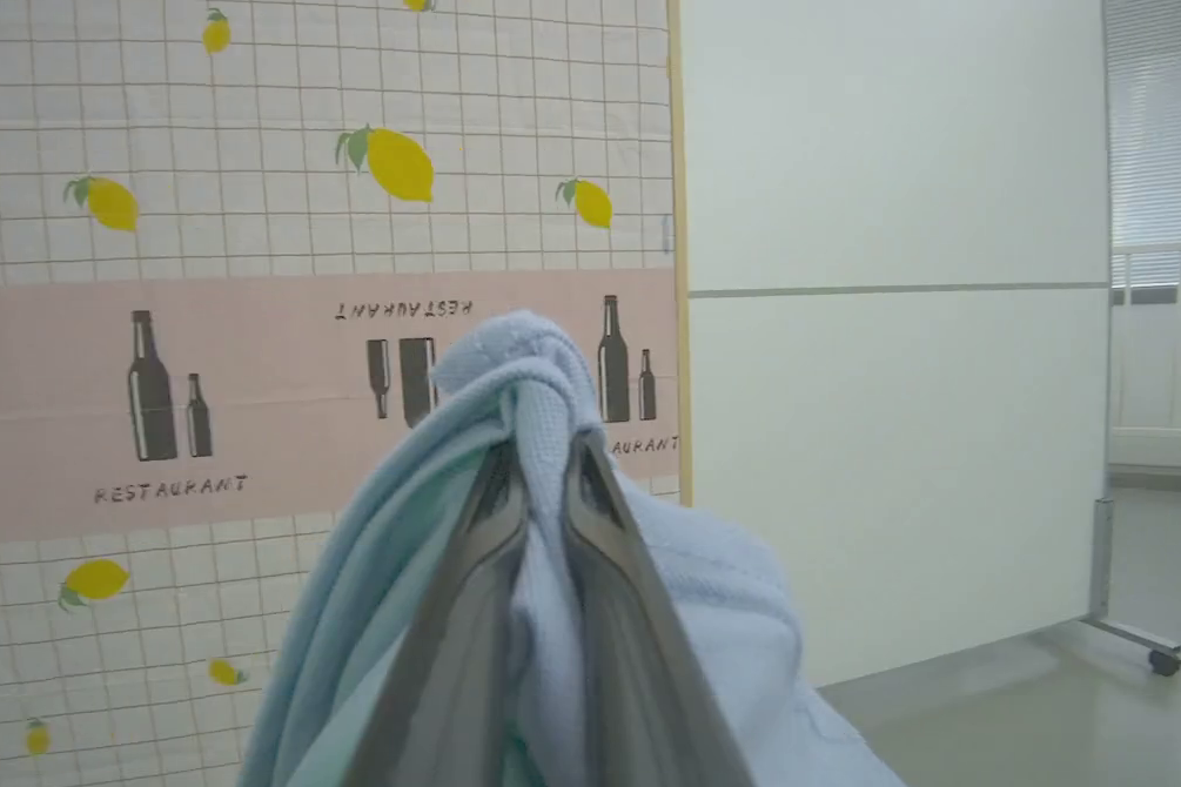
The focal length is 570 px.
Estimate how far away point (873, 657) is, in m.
1.105
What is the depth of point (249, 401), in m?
0.723
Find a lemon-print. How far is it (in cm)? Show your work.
Position in the image: (402, 168)
Endpoints: (349, 132), (431, 186)
Size in pixels = √((431 − 349)² + (186 − 132)²) = 98 px
True size ≈ 11.8 cm
Distance = focal length × true size / size in pixels = 570 × 11.8 / 98 = 68.6 cm
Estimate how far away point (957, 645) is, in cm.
114.3
